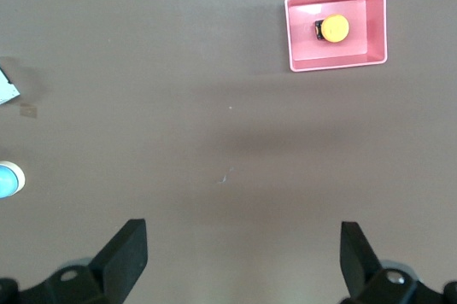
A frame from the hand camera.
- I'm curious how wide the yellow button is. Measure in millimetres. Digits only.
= 39
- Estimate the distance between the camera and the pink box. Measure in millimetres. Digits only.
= 537
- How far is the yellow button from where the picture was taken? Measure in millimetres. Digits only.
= 469
